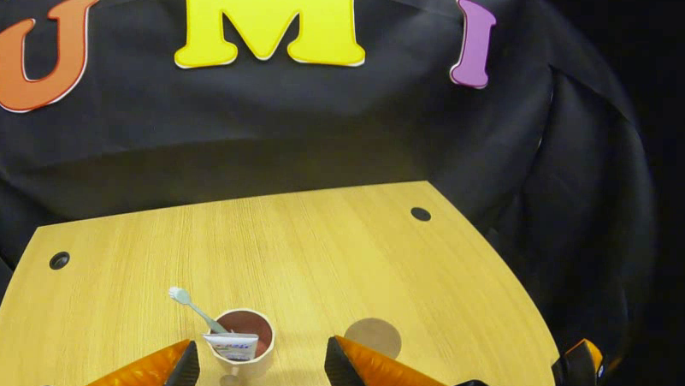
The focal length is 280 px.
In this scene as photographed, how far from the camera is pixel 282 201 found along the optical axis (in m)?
0.62

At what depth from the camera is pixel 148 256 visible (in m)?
0.40

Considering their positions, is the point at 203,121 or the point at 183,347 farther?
the point at 203,121

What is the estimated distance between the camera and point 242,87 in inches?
16.97

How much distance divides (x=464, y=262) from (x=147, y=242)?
66.7cm

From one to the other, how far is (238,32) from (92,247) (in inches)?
22.00

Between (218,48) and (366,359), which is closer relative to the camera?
(366,359)

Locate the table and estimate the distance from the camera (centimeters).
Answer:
[317,261], 47.3 centimeters

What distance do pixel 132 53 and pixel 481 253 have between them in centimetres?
83.9

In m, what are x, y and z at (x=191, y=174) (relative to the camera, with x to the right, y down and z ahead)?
(-0.301, -0.052, 0.496)

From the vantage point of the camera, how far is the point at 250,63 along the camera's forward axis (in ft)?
1.35

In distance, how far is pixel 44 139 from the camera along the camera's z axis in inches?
11.22

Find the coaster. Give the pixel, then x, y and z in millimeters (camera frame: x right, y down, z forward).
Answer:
(372,336), at (58, 235, 356)

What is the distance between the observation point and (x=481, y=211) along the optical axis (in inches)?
30.97

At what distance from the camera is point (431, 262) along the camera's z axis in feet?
1.72

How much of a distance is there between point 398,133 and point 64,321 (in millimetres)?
797

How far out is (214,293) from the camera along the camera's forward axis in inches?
14.46

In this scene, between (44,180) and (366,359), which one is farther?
(44,180)

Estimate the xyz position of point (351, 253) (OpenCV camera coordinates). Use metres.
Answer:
(0.019, 0.128, 0.507)
